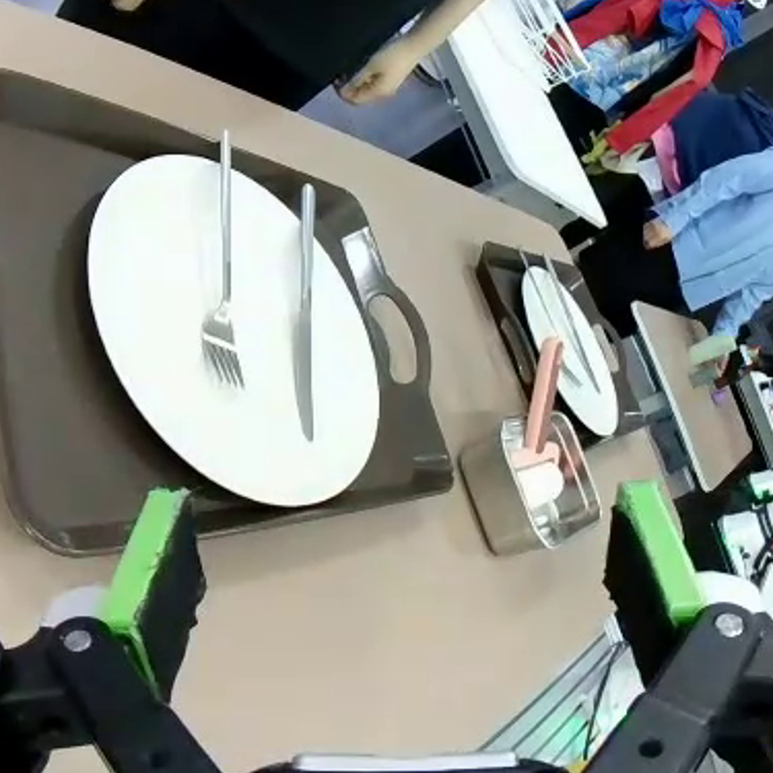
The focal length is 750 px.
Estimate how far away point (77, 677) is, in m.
0.087
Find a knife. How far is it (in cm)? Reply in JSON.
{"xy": [306, 198], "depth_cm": 61.2}
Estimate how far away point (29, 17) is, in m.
0.482
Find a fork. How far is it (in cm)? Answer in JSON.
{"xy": [219, 337], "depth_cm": 48.4}
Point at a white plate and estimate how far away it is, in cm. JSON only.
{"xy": [155, 236], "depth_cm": 47.1}
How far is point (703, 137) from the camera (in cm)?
288.8
